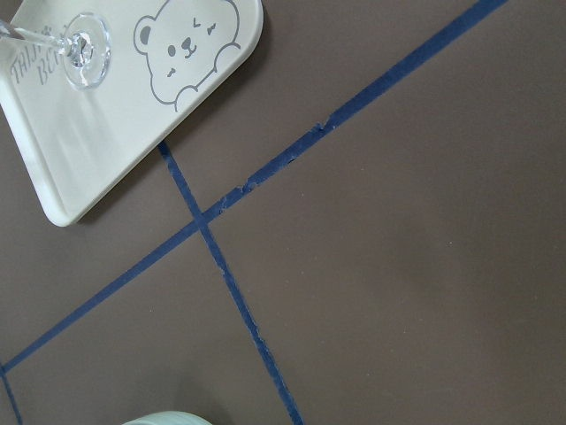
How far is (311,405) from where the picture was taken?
0.989ft

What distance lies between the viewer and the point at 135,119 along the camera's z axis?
365 mm

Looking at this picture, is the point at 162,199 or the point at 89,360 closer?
the point at 162,199

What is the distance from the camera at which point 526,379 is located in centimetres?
23.1

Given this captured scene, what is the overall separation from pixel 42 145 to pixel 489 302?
44.8 cm

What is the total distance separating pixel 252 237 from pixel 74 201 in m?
0.22

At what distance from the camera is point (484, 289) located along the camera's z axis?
23.9 cm

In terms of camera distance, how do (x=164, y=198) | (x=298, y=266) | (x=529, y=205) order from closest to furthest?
(x=529, y=205), (x=298, y=266), (x=164, y=198)

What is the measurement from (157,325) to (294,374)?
0.466 ft

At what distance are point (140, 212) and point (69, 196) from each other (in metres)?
0.10

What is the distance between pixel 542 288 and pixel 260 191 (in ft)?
0.62

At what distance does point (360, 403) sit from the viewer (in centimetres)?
28.2

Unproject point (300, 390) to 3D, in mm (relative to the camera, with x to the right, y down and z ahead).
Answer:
(12, 134, 305)

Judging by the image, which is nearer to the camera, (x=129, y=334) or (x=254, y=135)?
(x=254, y=135)

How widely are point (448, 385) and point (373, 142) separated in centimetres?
15.8

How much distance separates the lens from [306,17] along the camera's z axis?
0.918 ft

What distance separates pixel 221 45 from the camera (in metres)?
0.31

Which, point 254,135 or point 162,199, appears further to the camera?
point 162,199

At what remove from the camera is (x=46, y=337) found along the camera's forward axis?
46.7 cm

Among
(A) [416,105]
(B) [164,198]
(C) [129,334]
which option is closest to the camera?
(A) [416,105]

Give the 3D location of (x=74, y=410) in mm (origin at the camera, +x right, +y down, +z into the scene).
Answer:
(-231, 220, 450)

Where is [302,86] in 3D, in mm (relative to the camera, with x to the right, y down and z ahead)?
(13, -87, 286)

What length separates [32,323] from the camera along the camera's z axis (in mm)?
479
